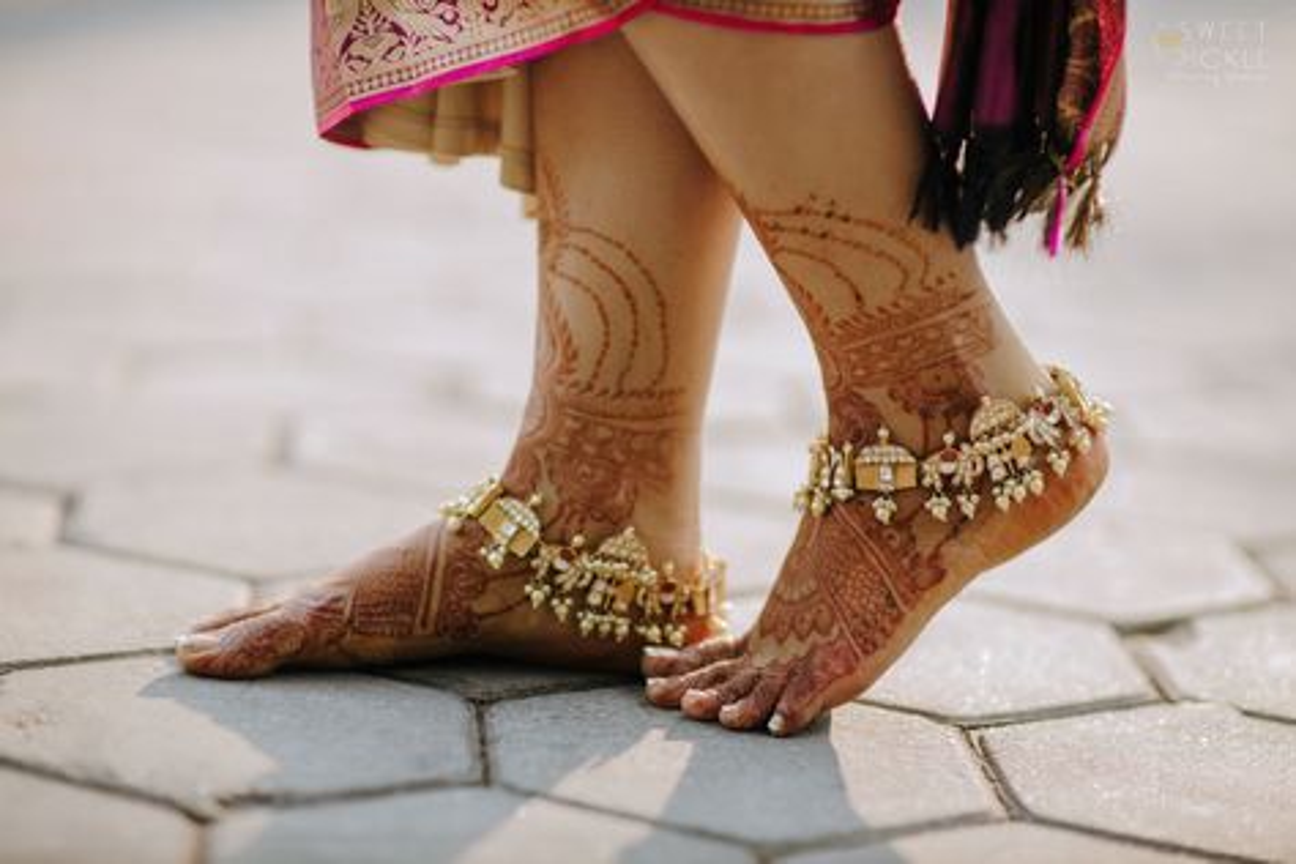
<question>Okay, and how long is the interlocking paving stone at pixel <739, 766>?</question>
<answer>21.5 centimetres</answer>
